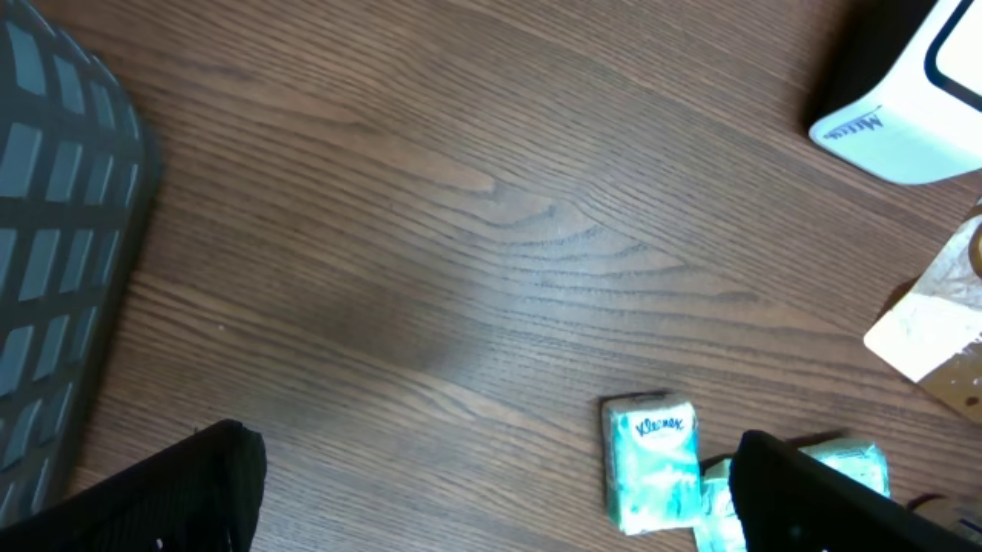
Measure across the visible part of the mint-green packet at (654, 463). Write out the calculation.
Real size ≈ 5.2 cm
Edges: (607, 467), (697, 461)
Apparent size = √((697 - 607)² + (467 - 461)²) = 90 px
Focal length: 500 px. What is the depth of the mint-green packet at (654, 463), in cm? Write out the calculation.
Depth = focal length · real size / apparent size = 500 · 5.2 / 90 = 28.9 cm
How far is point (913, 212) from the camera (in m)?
0.34
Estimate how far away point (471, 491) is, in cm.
30.3
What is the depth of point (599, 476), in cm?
31.4
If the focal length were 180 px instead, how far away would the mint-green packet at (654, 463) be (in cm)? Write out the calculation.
Depth = focal length · real size / apparent size = 180 · 5.2 / 90 = 10.4 cm
